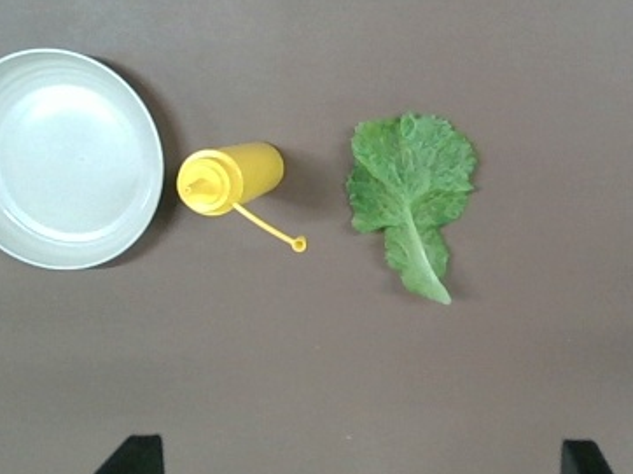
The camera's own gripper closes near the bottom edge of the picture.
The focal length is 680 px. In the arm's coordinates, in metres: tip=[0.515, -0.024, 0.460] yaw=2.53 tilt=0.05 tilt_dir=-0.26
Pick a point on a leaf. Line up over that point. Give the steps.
Leaf: pixel (411, 188)
Spot straight below the gripper: (421, 209)
Gap right in the picture ≈ -0.007 m
Gap up in the picture ≈ 0.021 m
Picture right, in the arm's axes = (cos(yaw), sin(yaw)) = (cos(2.53), sin(2.53)) = (-0.819, 0.574)
Picture up, in the arm's axes = (-sin(yaw), cos(yaw)) = (-0.574, -0.819)
Move = gap right × picture right + gap up × picture up = -0.007 × (-0.819, 0.574) + 0.021 × (-0.574, -0.819) = (-0.006, -0.021) m
New position = tip + move = (0.515, -0.024) + (-0.006, -0.021) = (0.509, -0.045) m
Distance to move = √((-0.006)² + (-0.021)²) = 0.022 m
Lined up before moving (within 0.02 m)? 0.022 ≥ 0.02, so no
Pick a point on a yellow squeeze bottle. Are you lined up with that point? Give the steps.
Yellow squeeze bottle: pixel (221, 179)
Spot straight below the gripper: (421, 209)
Gap right in the picture ≈ -0.136 m
Gap up in the picture ≈ 0.040 m
Picture right, in the arm's axes = (cos(yaw), sin(yaw)) = (cos(2.53), sin(2.53)) = (-0.819, 0.574)
Picture up, in the arm's axes = (-sin(yaw), cos(yaw)) = (-0.574, -0.819)
Move = gap right × picture right + gap up × picture up = -0.136 × (-0.819, 0.574) + 0.040 × (-0.574, -0.819) = (0.088, -0.111) m
New position = tip + move = (0.515, -0.024) + (0.088, -0.111) = (0.603, -0.135) m
Distance to move = √(0.088² + (-0.111)²) = 0.142 m
Lined up (within 0.02 m)? 0.142 ≥ 0.02, so no
